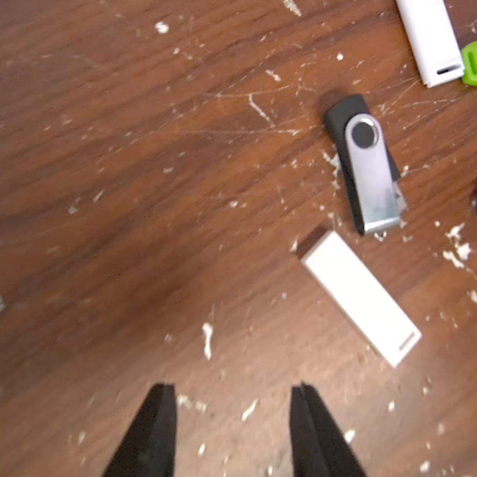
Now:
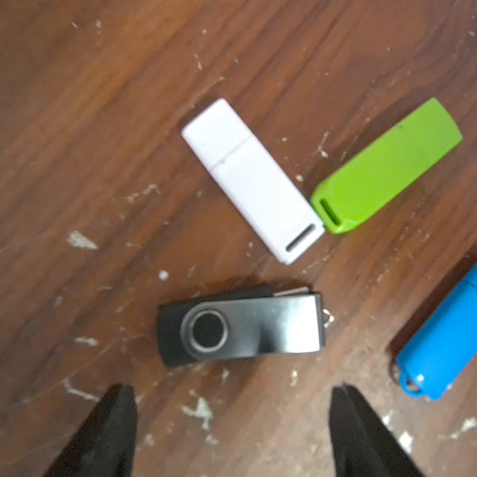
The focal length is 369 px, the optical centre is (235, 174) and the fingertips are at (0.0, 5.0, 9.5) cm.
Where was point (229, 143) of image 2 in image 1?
out of view
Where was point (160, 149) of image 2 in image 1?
out of view
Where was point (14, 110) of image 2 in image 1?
out of view
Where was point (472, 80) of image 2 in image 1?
out of view
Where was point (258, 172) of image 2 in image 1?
[432, 12]
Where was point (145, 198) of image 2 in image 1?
out of view
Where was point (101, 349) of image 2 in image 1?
[281, 86]
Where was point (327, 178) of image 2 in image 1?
out of view
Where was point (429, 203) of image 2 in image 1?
out of view
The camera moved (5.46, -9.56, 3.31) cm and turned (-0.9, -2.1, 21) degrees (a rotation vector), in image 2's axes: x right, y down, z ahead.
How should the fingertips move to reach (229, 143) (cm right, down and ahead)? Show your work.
Match in image 1: out of view, so can't triangulate
Estimated depth: about 12.3 cm
Right of the camera = (x - centre x) * depth / focal length = (229 - 235) * 12.3 / 369 = -0.2 cm
Down from the camera = (y - centre y) * depth / focal length = (143 - 174) * 12.3 / 369 = -1.0 cm
From the fingertips = (right, down, depth) - fingertips = (-0.2, -1.0, 12.3) - (0.0, 5.0, 9.5) = (-0.2, -6.0, 2.8) cm
Between the fingers? no
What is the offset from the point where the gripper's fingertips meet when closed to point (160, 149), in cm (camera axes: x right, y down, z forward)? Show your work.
Match in image 1: out of view, so can't triangulate
Estimated depth: about 12.8 cm
Right of the camera = (x - centre x) * depth / focal length = (160 - 235) * 12.8 / 369 = -2.6 cm
Down from the camera = (y - centre y) * depth / focal length = (149 - 174) * 12.8 / 369 = -0.9 cm
From the fingertips = (right, down, depth) - fingertips = (-2.6, -0.9, 12.8) - (0.0, 5.0, 9.5) = (-2.6, -5.9, 3.3) cm
Between the fingers? no
